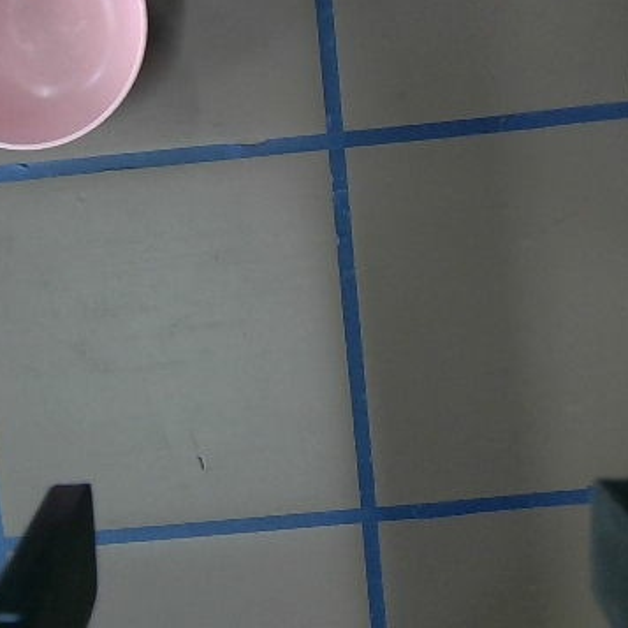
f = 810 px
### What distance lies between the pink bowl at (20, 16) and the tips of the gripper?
39.1 cm

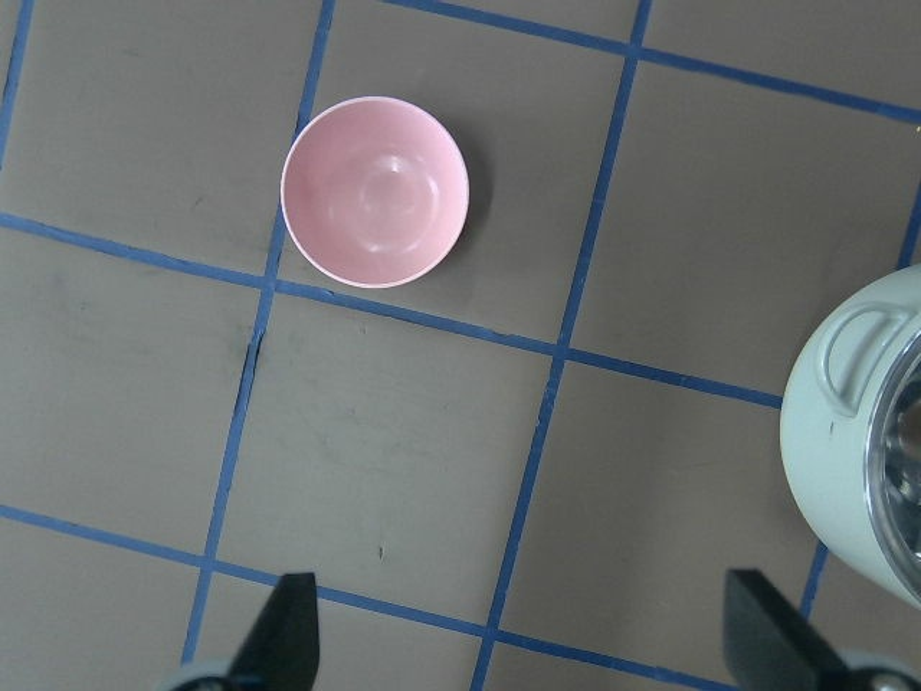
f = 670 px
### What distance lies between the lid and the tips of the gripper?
35.4 cm

